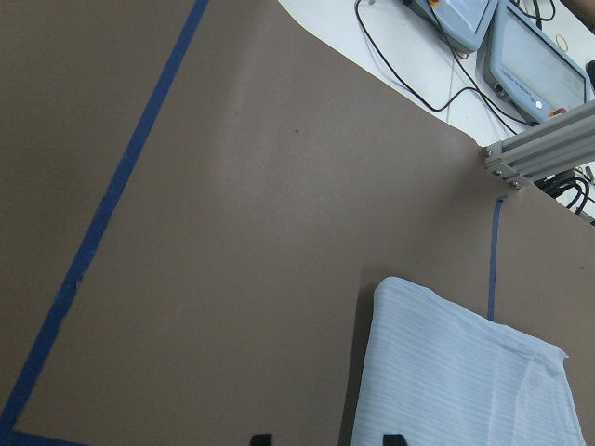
what depth is the surface at column 138, row 430 at
A rough figure will do.
About 27 centimeters
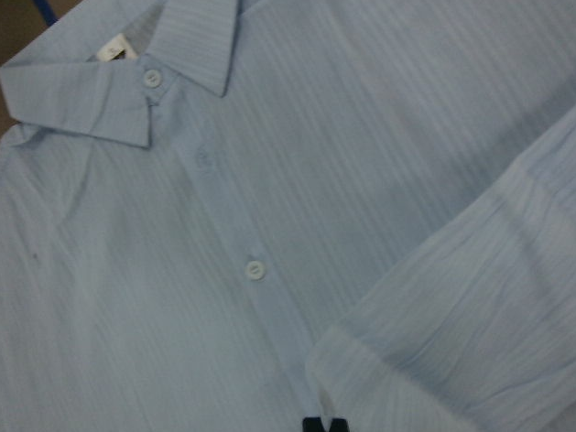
what depth is the surface at column 532, row 382 at
A rough figure will do.
About 21 centimeters
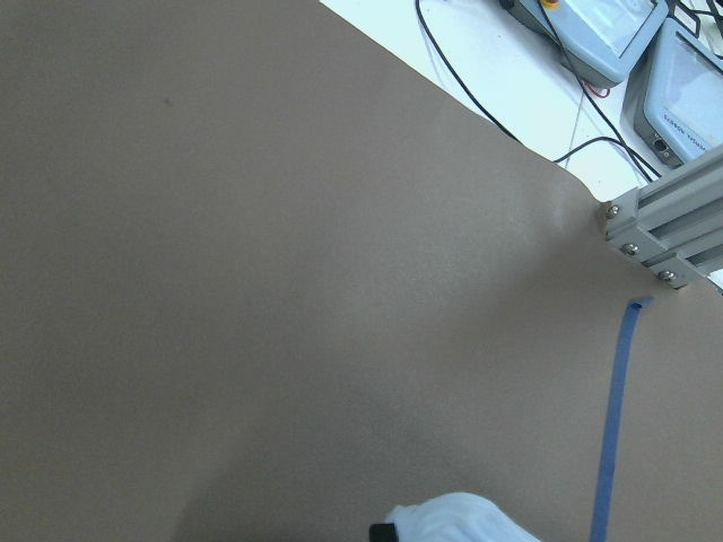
what depth is the surface at column 68, row 153 at
A rough figure will do.
About 21 centimeters
